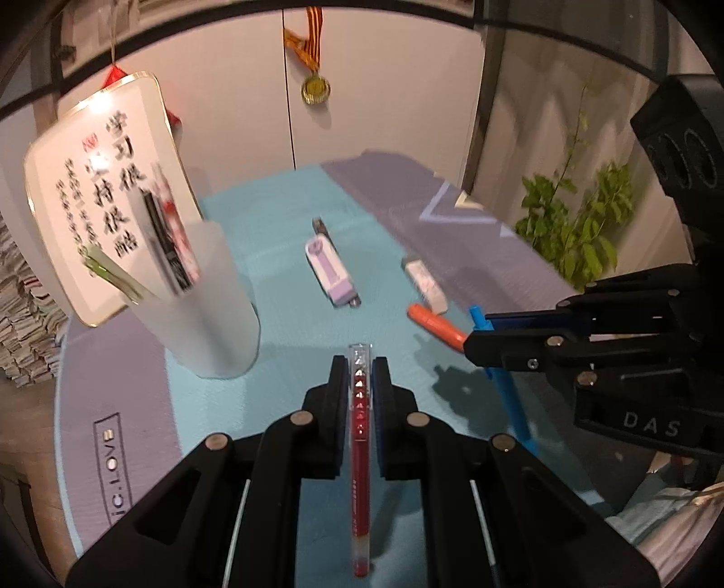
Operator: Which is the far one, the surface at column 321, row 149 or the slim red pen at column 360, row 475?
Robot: The surface at column 321, row 149 is farther.
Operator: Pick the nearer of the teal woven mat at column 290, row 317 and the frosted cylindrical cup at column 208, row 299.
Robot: Going with the frosted cylindrical cup.
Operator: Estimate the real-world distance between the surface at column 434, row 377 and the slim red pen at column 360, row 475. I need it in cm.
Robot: Looks like 11.0 centimeters.
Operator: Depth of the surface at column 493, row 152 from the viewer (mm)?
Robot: Close to 748 millimeters.
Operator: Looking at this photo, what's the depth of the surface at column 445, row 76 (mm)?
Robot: Approximately 531 millimeters.
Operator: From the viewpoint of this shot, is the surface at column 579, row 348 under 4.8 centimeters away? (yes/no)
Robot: no
